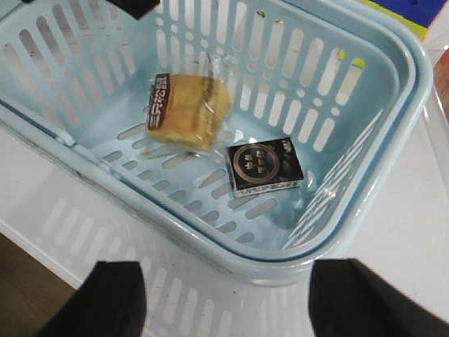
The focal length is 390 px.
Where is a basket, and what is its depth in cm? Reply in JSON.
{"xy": [328, 78], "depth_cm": 35.2}
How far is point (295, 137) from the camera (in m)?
0.43
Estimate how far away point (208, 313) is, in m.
0.38
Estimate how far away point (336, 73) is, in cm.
34.3
